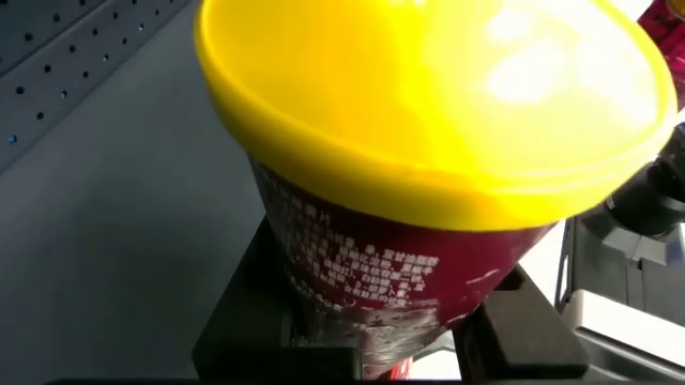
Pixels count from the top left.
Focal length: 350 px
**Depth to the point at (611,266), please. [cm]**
46.6cm

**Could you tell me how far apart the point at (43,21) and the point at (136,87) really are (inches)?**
3.1in

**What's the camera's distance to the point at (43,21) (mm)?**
240mm

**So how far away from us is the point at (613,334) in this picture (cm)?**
39.6cm

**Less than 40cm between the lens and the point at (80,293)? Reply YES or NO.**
YES

